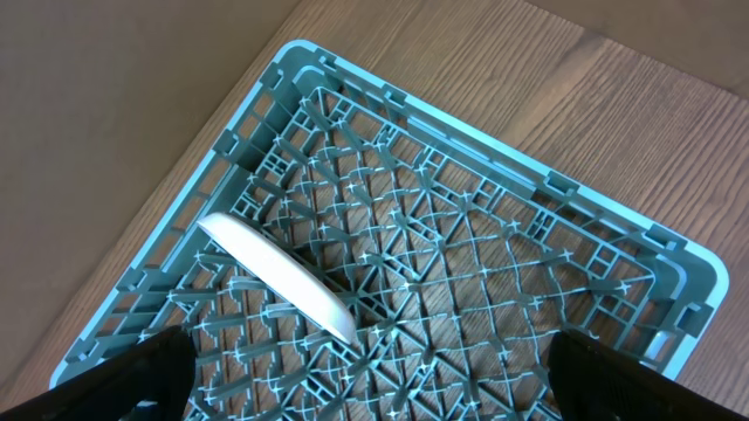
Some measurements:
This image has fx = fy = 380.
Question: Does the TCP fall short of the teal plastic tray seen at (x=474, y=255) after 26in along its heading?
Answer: No.

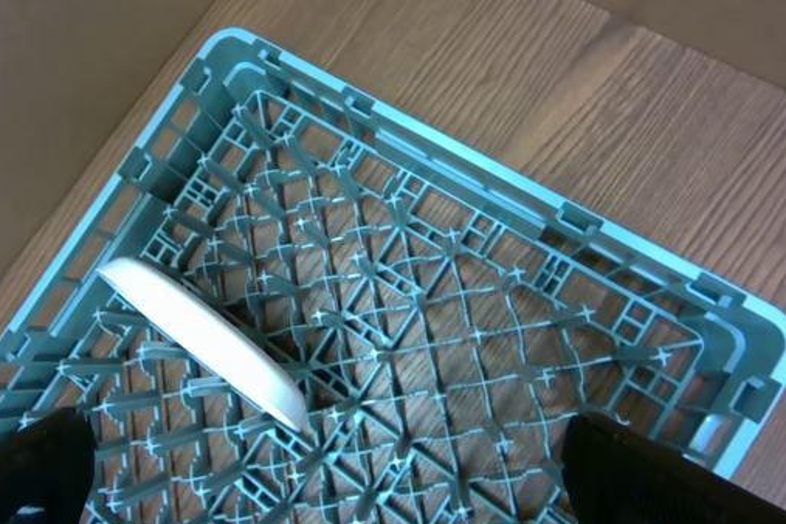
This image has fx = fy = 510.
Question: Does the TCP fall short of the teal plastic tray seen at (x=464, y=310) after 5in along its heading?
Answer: Yes.

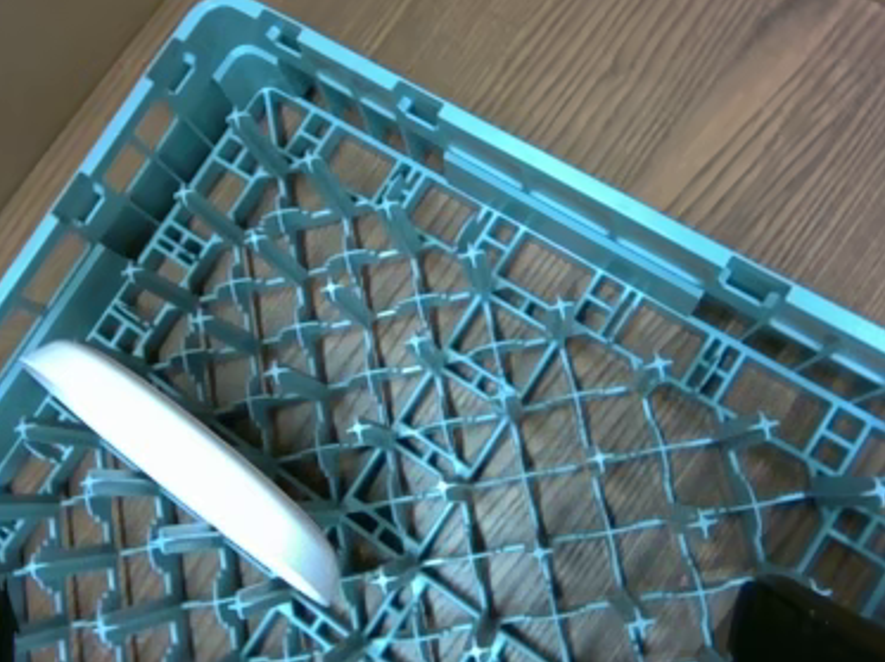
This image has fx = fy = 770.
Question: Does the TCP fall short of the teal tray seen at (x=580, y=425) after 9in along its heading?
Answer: Yes.

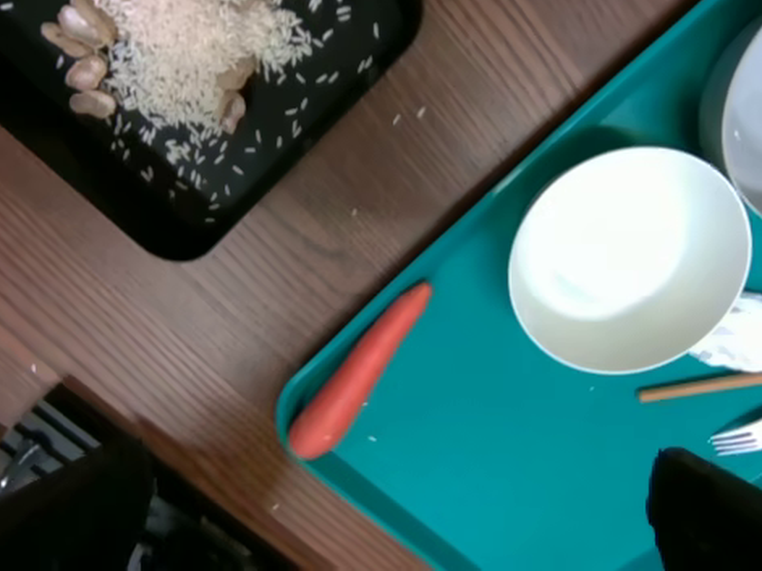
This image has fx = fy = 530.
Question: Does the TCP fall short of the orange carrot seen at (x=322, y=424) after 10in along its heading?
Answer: No.

